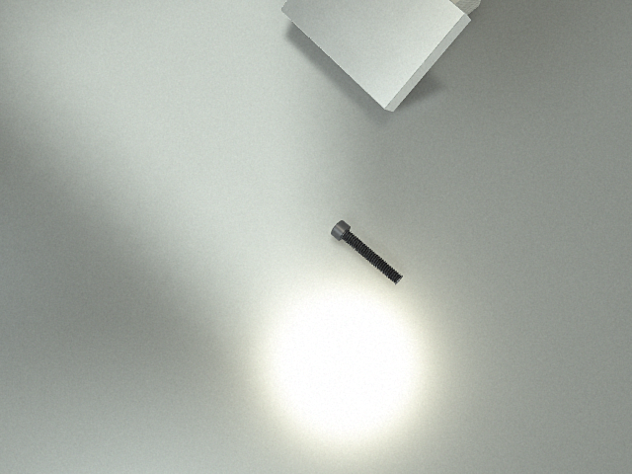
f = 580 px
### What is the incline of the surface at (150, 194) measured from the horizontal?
0 deg

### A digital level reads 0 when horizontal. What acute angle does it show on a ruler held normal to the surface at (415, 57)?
58 deg

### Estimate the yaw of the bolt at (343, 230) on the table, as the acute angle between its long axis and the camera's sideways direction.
42 deg

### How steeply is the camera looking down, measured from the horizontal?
73 deg

